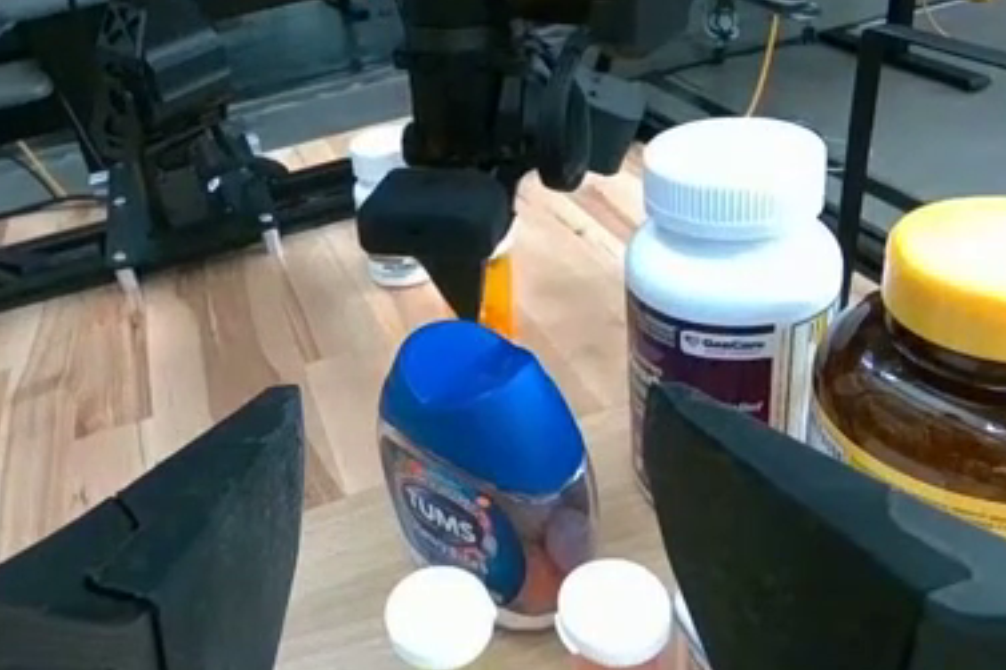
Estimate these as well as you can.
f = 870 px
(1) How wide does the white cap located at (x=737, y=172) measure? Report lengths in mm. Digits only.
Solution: 49
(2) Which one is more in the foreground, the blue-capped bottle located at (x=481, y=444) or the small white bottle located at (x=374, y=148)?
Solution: blue-capped bottle
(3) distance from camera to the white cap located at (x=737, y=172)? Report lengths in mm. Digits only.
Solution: 238
